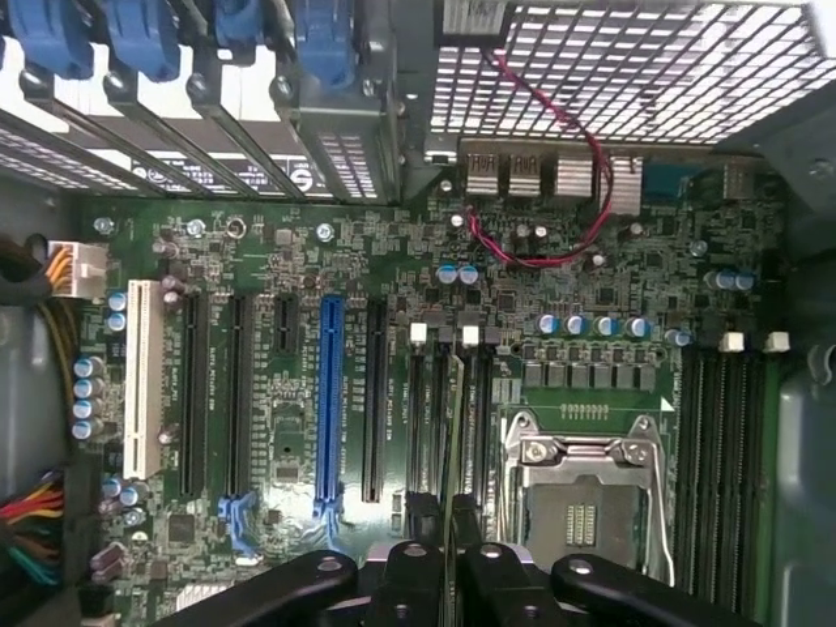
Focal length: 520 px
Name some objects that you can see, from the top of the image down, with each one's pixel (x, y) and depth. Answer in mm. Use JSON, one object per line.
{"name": "blue plastic latch", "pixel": [144, 33], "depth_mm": 110}
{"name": "blue plastic latch", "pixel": [323, 34], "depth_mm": 110}
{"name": "blue plastic latch", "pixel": [52, 35], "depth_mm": 111}
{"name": "black expansion slot", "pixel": [286, 306], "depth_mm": 224}
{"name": "black memory slot", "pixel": [196, 308], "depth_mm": 225}
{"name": "blue expansion slot", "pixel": [332, 311], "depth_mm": 227}
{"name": "black expansion slot", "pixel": [242, 323], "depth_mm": 225}
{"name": "black memory slot", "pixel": [376, 340], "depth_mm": 226}
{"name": "black memory slot", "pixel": [440, 366], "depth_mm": 233}
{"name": "green motherboard", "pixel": [324, 367], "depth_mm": 225}
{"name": "black memory slot", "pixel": [483, 375], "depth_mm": 232}
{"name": "black memory slot", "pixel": [416, 375], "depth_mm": 231}
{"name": "black memory slot", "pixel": [755, 399], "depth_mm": 233}
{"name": "white PCI slot", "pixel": [143, 416], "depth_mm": 219}
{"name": "black memory slot", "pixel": [690, 417], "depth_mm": 232}
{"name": "black memory slot", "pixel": [712, 444], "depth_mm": 232}
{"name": "blue plastic latch", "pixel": [233, 511], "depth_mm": 219}

